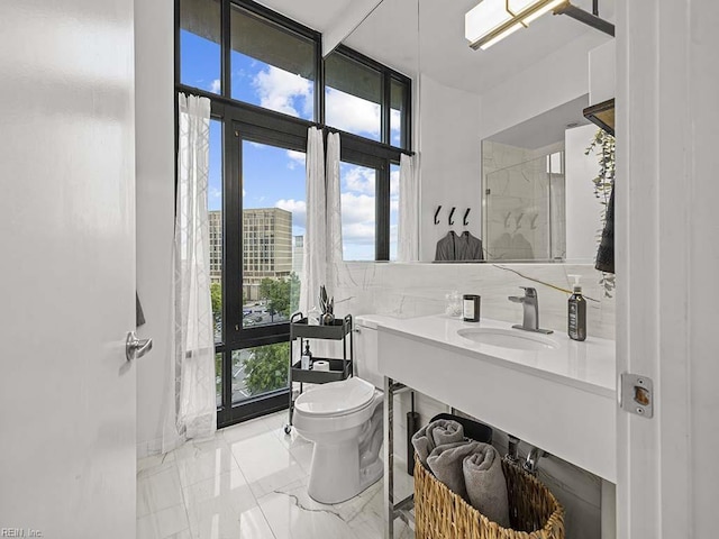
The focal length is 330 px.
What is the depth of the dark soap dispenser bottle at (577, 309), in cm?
110.5
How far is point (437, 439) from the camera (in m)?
1.210
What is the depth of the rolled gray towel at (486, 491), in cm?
101.9
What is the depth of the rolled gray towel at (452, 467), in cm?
109.6
